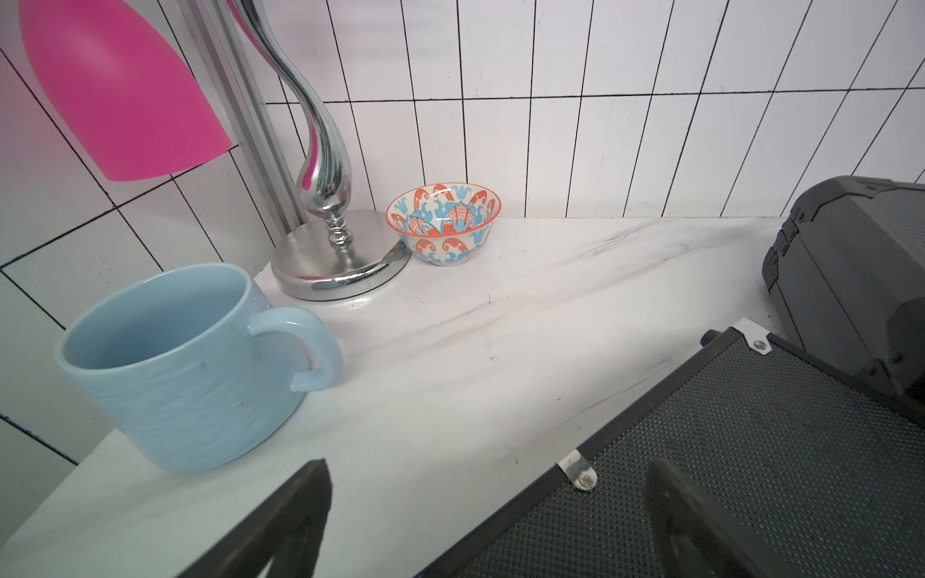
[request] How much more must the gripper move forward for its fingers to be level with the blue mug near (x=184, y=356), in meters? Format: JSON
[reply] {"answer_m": 0.068}
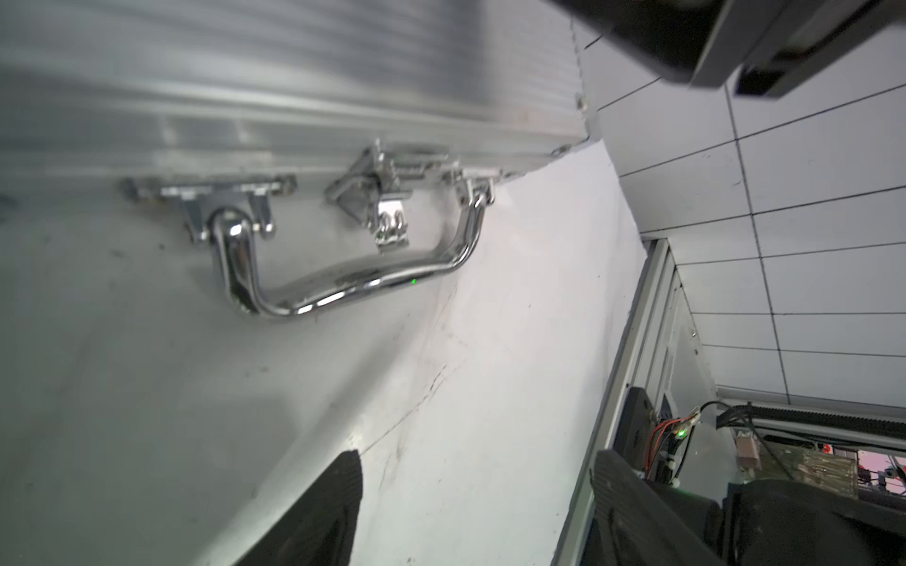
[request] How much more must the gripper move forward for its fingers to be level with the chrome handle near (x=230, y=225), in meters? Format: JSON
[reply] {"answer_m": 0.017}
